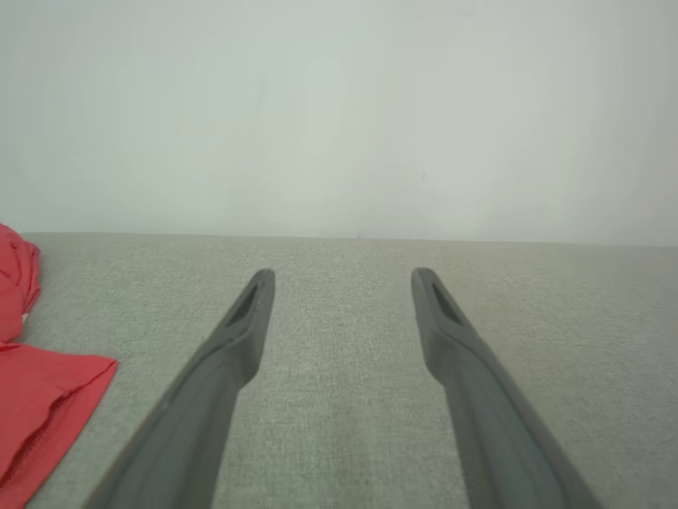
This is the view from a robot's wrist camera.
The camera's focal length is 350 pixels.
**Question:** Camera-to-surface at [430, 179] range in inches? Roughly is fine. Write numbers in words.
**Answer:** twenty inches

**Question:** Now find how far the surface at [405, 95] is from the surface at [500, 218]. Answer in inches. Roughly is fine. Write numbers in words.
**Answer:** ten inches

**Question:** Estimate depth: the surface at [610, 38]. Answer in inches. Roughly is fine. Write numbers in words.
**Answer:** seventeen inches

